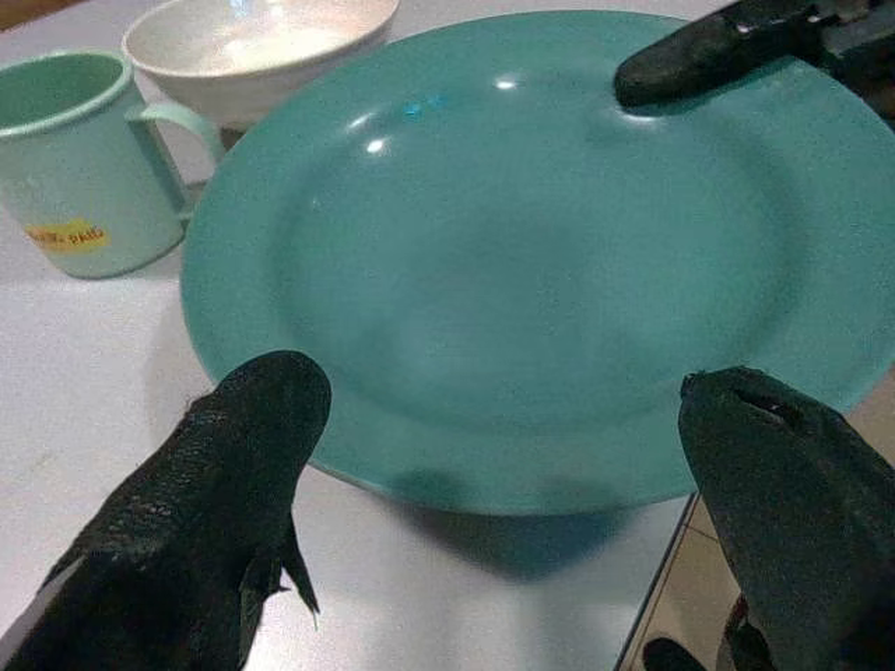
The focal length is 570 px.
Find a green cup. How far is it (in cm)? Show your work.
Position in the image: (91, 185)
Edge pixels: (112, 55), (112, 274)
Size in pixels = 274 − 55 = 219 px
Real size ≈ 10.0 cm
Distance from the camera = focal length × real size / size in pixels = 570 × 10.0 / 219 = 26.0 cm
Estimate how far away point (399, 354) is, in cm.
18.3
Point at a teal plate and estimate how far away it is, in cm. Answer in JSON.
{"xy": [505, 257], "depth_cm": 20.6}
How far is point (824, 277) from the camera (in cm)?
15.7
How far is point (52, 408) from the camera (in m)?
0.228
